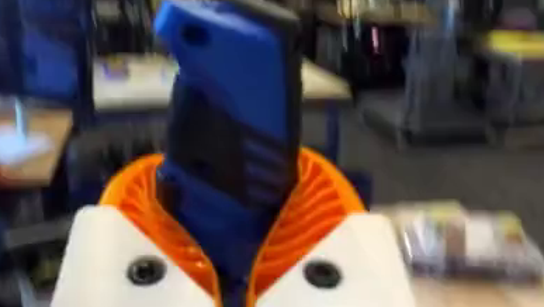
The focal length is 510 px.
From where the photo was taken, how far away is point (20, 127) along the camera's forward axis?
1247 mm

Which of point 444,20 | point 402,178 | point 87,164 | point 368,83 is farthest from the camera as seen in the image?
point 368,83

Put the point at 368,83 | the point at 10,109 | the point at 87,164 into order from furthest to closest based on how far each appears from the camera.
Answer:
1. the point at 368,83
2. the point at 87,164
3. the point at 10,109

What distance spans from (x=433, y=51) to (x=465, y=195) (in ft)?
3.788

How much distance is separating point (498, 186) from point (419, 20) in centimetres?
125.8

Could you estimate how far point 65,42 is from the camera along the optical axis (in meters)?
1.104

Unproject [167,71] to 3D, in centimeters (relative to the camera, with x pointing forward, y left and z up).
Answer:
(194.4, 40.2, 31.8)

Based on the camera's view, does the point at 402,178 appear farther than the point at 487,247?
Yes

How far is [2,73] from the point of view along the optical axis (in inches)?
44.79

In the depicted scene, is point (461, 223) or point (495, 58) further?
point (495, 58)

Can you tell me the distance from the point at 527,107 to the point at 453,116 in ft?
2.232

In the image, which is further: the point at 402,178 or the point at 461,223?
the point at 402,178

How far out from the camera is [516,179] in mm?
3086

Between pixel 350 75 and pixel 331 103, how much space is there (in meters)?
2.372

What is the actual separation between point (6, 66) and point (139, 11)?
77.81 inches

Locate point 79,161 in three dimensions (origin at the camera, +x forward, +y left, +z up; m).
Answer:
(1.836, 0.709, -0.029)

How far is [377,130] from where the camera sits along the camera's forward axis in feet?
12.437

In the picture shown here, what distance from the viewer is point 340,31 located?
13.303 feet

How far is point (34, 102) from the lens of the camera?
115.4 centimetres

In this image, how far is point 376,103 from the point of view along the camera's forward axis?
3926 millimetres

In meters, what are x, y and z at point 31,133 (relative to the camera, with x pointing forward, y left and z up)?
(1.301, 0.634, 0.053)

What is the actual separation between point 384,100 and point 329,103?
2.278 m

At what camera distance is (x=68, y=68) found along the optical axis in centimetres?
112.2
